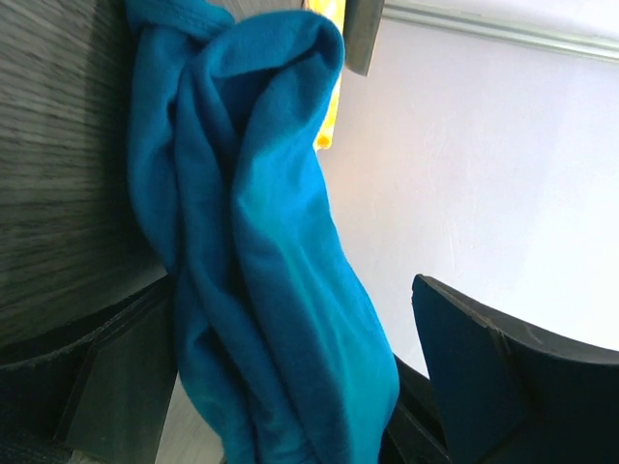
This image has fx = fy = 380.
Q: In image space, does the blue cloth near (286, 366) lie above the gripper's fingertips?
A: no
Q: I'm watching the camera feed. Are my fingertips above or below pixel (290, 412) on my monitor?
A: above
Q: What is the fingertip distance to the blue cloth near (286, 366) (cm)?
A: 4.9
